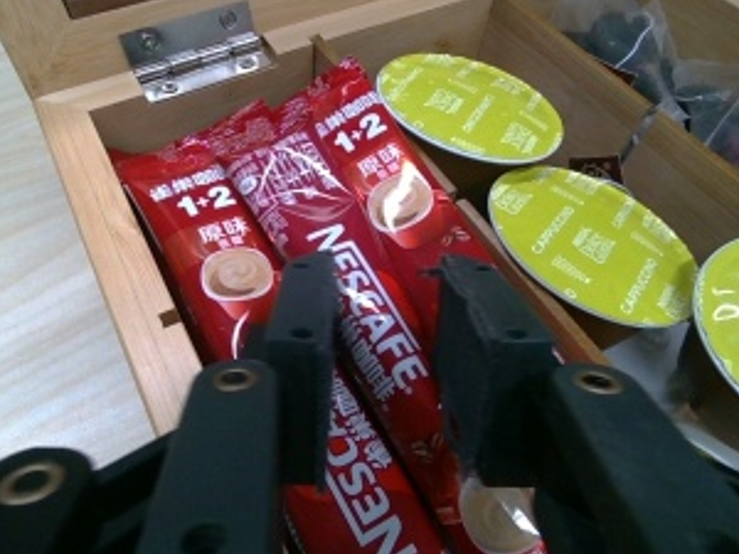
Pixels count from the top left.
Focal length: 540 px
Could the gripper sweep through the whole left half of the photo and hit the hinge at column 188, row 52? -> yes
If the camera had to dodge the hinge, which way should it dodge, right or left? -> right
